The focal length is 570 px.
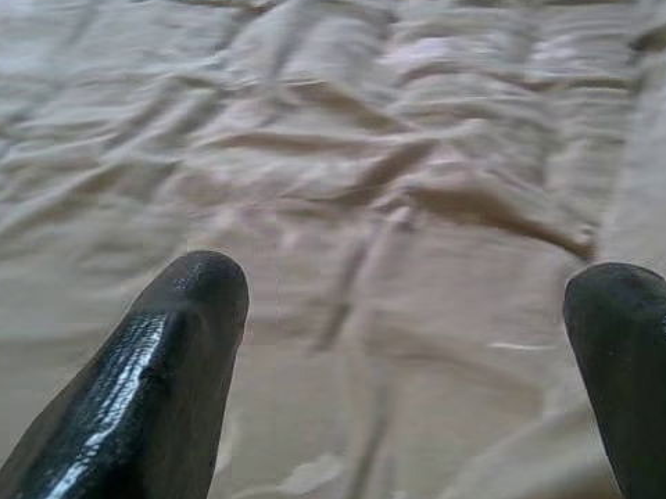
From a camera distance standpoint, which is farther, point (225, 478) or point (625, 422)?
point (225, 478)

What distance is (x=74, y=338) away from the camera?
352 mm

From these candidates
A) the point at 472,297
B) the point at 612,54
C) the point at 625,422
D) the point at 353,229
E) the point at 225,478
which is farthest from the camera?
the point at 612,54

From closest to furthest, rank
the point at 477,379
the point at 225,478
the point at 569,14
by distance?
the point at 225,478
the point at 477,379
the point at 569,14

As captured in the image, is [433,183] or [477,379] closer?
[477,379]

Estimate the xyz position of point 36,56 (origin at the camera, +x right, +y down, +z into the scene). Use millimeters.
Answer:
(-276, -180, 531)

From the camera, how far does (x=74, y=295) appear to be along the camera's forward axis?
1.221 feet

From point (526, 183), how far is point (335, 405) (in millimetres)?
235

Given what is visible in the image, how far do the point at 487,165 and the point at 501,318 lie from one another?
140 mm

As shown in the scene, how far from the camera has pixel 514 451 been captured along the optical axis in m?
0.232

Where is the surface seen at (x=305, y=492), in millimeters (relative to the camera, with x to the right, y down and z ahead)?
(-15, 129, 294)

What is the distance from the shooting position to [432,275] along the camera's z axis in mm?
375

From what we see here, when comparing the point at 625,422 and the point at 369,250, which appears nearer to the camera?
the point at 625,422

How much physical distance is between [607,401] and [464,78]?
0.466 metres

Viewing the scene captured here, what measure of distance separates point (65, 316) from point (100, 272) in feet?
0.121

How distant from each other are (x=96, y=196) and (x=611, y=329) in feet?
1.333

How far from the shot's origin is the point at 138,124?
1.544ft

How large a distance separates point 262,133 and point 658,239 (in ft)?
0.998

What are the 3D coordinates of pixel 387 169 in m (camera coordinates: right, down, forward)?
(0.042, -0.062, 0.430)

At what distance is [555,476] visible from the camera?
20.8 centimetres

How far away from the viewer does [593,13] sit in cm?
56.6

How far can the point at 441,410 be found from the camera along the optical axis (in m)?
0.317

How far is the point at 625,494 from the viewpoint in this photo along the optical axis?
0.267ft
